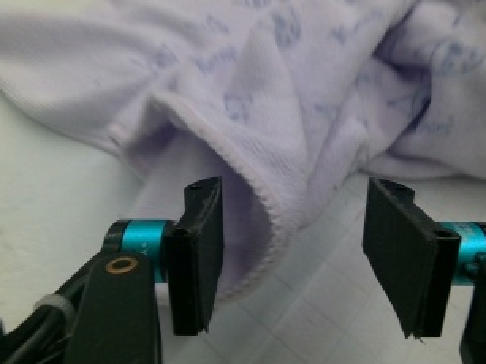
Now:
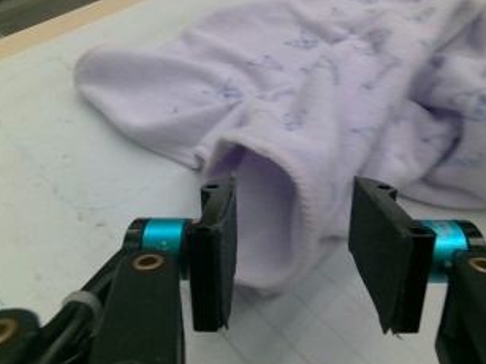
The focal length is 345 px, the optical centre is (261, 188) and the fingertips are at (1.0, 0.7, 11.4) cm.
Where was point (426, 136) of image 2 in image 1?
[392, 99]
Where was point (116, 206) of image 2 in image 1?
[16, 207]
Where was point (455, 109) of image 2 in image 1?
[421, 63]
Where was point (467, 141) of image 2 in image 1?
[437, 102]
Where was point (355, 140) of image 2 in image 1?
[313, 115]
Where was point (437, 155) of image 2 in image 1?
[405, 122]
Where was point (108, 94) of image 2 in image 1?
[10, 66]
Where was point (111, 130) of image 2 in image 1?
[14, 112]
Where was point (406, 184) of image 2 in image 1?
[371, 157]
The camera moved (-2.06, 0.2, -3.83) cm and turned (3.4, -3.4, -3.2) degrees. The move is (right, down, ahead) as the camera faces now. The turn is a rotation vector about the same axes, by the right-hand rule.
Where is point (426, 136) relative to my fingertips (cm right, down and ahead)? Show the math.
In image 1: (392, 99)
Lens distortion: small
With the camera's turn undone = (392, 99) rotated by (-3.4, 3.4, 3.2) degrees = (418, 127)
Disparity in y = 127 − 136 = -9 px, too small to triangulate
Depth ≈ 21.7 cm
Right of the camera = (x − centre x) × depth ÷ focal length = (426 − 261) × 21.7 ÷ 345 = 10.4 cm
Down from the camera = (y − centre y) × depth ÷ focal length = (136 − 188) × 21.7 ÷ 345 = -3.3 cm
Offset = (right, down, depth) − fingertips = (10.4, -3.3, 21.7) − (1.0, 0.7, 11.4) = (9.4, -4.0, 10.3) cm
Between the fingers? no
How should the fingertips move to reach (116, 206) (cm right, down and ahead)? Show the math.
In image 1: (16, 207)
Lens distortion: small
With the camera's turn undone = (16, 207) rotated by (-3.4, 3.4, 3.2) degrees = (44, 214)
Disparity in x = 44 − 116 = -72 px
Pixels from centre = 44 − 261 = -217 px
Depth = (focal length × move right − pixels from centre × move ahead) ÷ disparity = (345 × (-2.06) − (-217) × (-3.83)) ÷ (-72) = (-710.7 − 831.11) ÷ (-72) = -1541.81 ÷ (-72) = 21.4 cm
Right of the camera = (x − centre x) × depth ÷ focal length = (116 − 261) × 21.4 ÷ 345 = -9.0 cm
Down from the camera = (y − centre y) × depth ÷ focal length = (206 − 188) × 21.4 ÷ 345 = 1.1 cm
Offset = (right, down, depth) − fingertips = (-9.0, 1.1, 21.4) − (1.0, 0.7, 11.4) = (-10.0, 0.4, 10.0) cm
Between the fingers? no
